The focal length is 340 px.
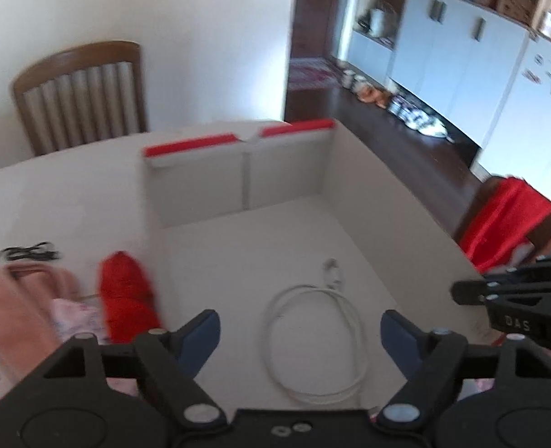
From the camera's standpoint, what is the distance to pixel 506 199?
45.4 cm

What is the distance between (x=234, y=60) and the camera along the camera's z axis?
1.13m

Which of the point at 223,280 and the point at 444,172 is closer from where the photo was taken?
the point at 223,280

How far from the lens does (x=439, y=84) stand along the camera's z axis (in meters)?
1.86

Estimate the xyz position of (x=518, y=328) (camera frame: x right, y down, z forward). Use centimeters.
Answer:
(12.2, 5.2, 13.3)

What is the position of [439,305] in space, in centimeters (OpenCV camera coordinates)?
(13.8, 6.9, 25.7)

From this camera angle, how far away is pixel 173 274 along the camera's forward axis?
0.33 m

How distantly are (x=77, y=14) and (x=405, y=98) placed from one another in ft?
7.06

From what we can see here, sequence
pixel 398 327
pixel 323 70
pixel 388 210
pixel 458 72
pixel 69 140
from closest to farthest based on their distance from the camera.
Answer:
1. pixel 398 327
2. pixel 388 210
3. pixel 69 140
4. pixel 458 72
5. pixel 323 70

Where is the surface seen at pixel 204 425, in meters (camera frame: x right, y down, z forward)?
(-0.014, 0.038, 0.055)

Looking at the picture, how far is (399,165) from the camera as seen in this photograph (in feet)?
5.90

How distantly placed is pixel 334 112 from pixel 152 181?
6.754 ft

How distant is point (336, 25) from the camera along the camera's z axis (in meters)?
2.63

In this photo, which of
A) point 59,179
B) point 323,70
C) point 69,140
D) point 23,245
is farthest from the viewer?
point 323,70

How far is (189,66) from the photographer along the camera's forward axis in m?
1.08

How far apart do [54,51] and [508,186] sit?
4.207ft

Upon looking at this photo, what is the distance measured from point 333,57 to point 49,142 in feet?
8.49

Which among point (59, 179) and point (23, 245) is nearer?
point (23, 245)

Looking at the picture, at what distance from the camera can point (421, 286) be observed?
0.28 m

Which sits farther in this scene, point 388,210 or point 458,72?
point 458,72

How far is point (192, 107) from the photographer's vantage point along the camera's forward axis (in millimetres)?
1207

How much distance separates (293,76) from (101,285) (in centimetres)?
259.6

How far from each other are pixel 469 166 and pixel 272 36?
57.34 inches
